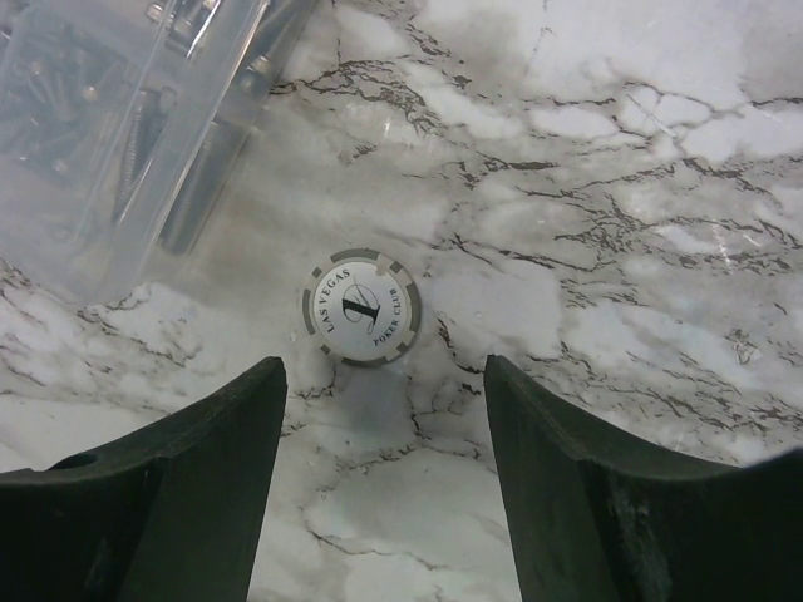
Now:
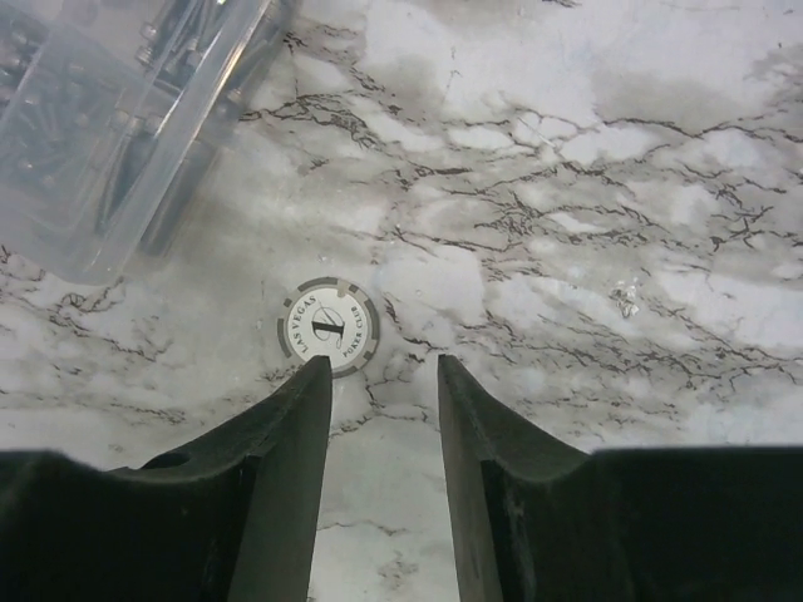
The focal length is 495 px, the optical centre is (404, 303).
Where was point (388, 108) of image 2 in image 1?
[453, 80]
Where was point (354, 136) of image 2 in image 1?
[409, 116]
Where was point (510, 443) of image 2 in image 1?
on the gripper
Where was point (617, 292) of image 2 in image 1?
[737, 332]
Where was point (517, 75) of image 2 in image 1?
[633, 34]
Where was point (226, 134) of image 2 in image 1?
[254, 112]
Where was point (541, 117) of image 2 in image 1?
[661, 94]
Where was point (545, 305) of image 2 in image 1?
[637, 341]
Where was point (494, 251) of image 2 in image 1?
[578, 270]
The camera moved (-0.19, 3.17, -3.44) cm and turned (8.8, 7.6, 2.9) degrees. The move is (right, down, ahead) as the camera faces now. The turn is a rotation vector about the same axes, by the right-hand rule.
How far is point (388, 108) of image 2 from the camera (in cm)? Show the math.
Same point in image 1: (453, 80)
Lens distortion: small
Without the rotation = (453, 80) rotated by (-8.8, -7.6, -2.9) degrees = (377, 166)
Parallax in y = 166 − 108 = 58 px
Pixels from centre = 166 − 303 = -137 px
Depth = (focal length × move down − pixels from centre × move ahead) ÷ parallax = (495 × 3.17 − (-137) × (-3.44)) ÷ 58 = (1569.15 − 471.28) ÷ 58 = 1097.87 ÷ 58 = 18.9 cm
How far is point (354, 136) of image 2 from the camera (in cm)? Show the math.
Same point in image 1: (409, 116)
Lens distortion: small
Without the rotation = (409, 116) rotated by (-8.8, -7.6, -2.9) degrees = (337, 199)
Parallax in y = 199 − 136 = 63 px
Pixels from centre = 199 − 303 = -104 px
Depth = (focal length × move down − pixels from centre × move ahead) ÷ parallax = (495 × 3.17 − (-104) × (-3.44)) ÷ 63 = (1569.15 − 357.76) ÷ 63 = 1211.39 ÷ 63 = 19.2 cm
